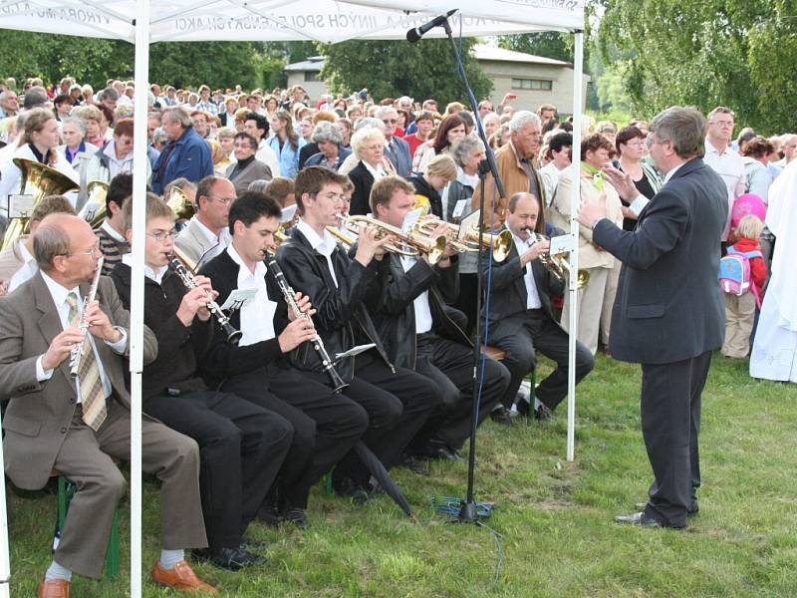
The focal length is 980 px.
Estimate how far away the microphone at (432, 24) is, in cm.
512.5
